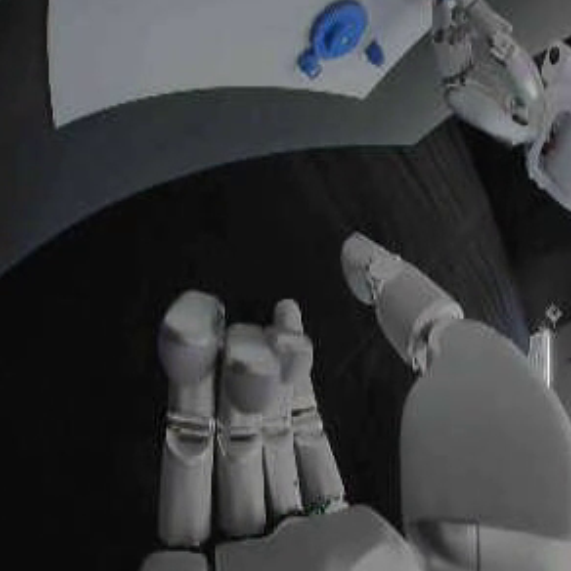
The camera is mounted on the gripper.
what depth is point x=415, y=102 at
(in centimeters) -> 49.9cm
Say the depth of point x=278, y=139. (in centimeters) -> 39.6cm
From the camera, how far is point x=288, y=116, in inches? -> 13.8in
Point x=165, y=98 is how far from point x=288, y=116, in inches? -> 7.3in
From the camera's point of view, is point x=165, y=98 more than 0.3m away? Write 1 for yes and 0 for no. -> 0
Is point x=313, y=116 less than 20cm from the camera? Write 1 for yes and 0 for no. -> 0
